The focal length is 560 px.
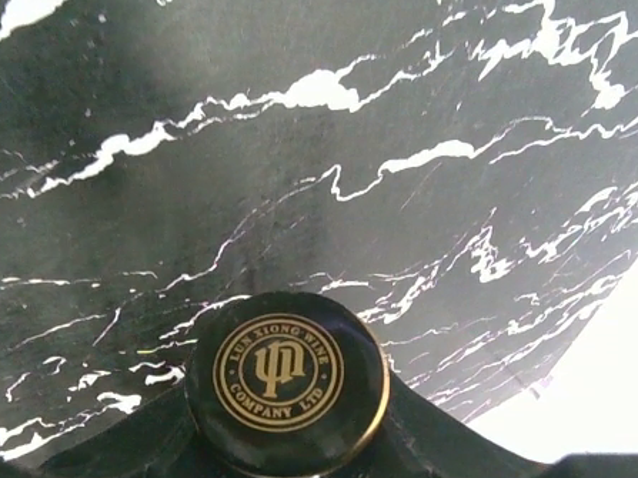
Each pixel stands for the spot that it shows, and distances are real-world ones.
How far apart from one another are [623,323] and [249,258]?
1.445ft

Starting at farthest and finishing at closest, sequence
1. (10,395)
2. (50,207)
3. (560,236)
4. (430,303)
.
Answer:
(560,236) > (430,303) > (10,395) > (50,207)

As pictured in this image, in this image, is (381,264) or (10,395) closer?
(10,395)

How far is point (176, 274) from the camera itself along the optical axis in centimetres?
18.0

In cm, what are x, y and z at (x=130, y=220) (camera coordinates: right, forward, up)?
(-5.3, 15.6, 0.5)

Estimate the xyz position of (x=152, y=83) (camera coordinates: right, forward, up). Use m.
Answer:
(-0.040, 0.134, 0.037)

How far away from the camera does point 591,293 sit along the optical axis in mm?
464

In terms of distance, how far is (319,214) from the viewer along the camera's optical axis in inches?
7.90

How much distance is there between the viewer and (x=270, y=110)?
0.16 meters

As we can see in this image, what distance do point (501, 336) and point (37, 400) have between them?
1.055ft

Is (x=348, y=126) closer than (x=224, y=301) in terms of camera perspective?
Yes

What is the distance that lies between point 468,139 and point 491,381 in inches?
12.32

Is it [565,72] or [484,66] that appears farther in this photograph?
[565,72]

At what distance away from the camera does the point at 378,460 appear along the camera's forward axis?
0.10 m

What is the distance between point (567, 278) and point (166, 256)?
1.059 ft

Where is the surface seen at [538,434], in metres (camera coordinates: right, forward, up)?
(0.235, 0.589, -0.209)

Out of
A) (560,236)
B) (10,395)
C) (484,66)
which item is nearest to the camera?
(10,395)

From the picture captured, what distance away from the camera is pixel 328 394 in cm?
9.4

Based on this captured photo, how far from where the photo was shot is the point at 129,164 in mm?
145

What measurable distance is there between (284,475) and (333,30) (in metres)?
0.12

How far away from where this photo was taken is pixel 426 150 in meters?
0.21

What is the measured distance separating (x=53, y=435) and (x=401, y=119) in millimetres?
170

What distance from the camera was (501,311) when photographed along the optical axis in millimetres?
372
